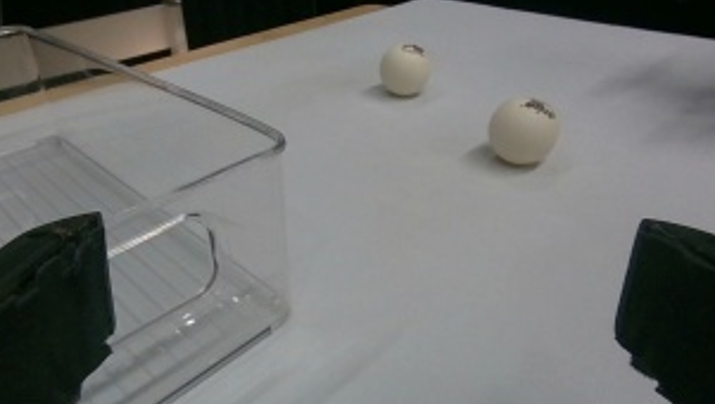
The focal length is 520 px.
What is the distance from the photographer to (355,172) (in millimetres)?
317

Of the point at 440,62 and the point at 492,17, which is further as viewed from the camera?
the point at 492,17

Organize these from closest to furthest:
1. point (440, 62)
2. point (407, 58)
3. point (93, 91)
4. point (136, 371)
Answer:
1. point (136, 371)
2. point (93, 91)
3. point (407, 58)
4. point (440, 62)

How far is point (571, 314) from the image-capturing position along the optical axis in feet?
0.720

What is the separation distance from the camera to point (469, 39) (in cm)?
56.5

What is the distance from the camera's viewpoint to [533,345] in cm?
20.4

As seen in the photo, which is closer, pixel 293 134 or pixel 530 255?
pixel 530 255

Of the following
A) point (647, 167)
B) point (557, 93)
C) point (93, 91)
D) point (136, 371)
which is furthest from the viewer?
point (557, 93)

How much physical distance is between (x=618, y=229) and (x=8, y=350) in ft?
0.906

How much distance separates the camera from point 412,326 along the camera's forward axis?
0.211 meters

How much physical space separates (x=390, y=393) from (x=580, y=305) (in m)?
0.095

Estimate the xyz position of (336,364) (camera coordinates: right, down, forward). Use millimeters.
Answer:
(-8, 61, 193)

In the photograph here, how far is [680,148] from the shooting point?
351mm

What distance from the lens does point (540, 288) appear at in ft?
0.764

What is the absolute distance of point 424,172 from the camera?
31.9 cm

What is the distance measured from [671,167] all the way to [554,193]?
0.086 meters

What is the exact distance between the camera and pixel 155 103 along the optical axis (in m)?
0.230

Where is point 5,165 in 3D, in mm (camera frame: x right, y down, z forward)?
(-229, -24, 318)

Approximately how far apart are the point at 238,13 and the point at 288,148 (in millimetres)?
1509

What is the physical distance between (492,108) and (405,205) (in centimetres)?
15.9

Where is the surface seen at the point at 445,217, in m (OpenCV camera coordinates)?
(0.046, 0.008, 0.278)

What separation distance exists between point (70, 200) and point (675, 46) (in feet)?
1.851

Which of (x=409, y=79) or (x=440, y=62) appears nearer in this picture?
(x=409, y=79)
